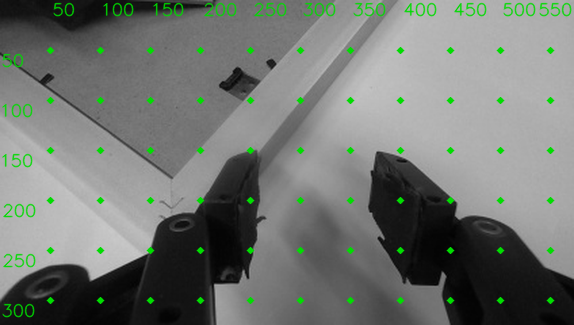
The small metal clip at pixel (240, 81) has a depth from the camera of six inches.
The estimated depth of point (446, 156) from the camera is six inches.
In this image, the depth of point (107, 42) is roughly seven inches.
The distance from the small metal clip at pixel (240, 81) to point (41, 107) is four inches.
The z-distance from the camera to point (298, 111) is five inches.
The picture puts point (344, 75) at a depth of six inches.
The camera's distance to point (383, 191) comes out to four inches.
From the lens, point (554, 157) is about five inches away.
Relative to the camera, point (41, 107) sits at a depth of five inches.
